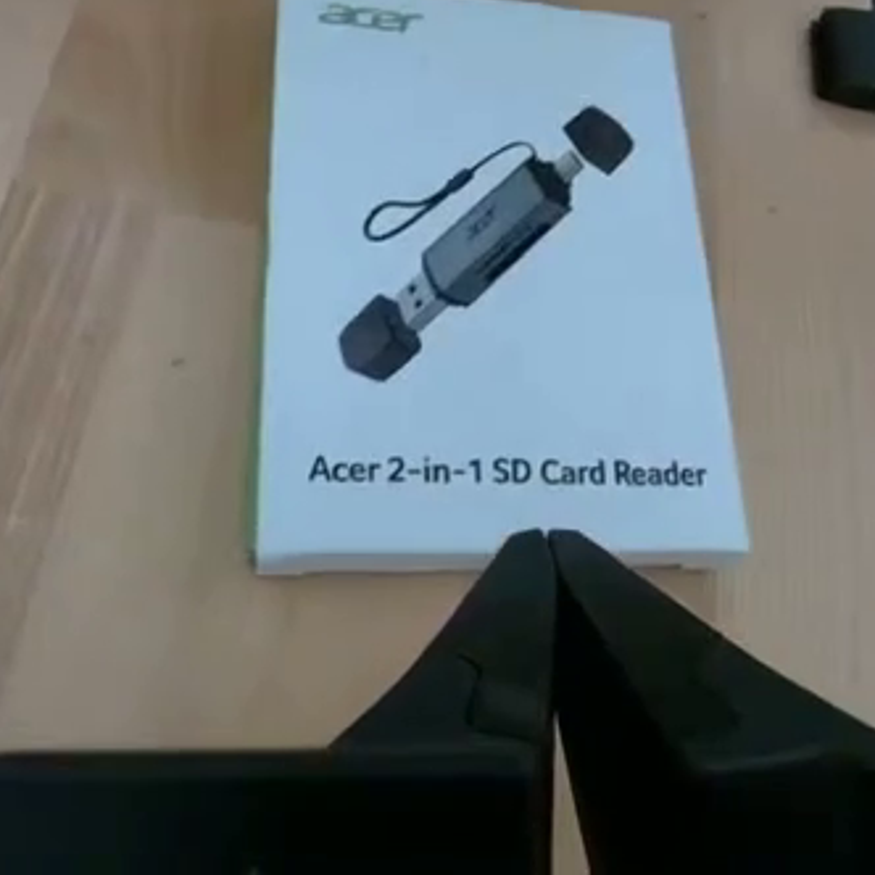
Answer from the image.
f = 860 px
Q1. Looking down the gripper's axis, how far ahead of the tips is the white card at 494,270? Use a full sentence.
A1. The forward distance from the fingertips along the approach axis to the white card at 494,270 is 5.5 centimeters.

